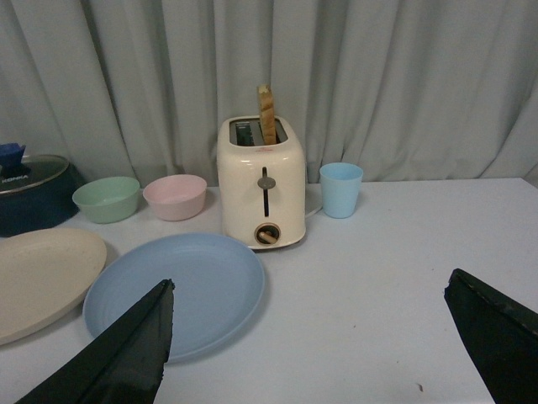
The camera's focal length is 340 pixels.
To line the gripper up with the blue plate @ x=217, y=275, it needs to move 0.084 metres to the left.
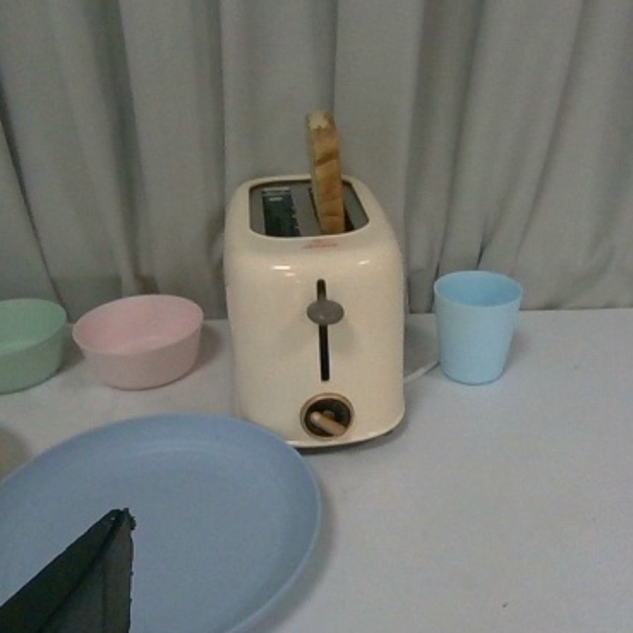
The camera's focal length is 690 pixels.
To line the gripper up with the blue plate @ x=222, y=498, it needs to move 0.084 metres to the left.
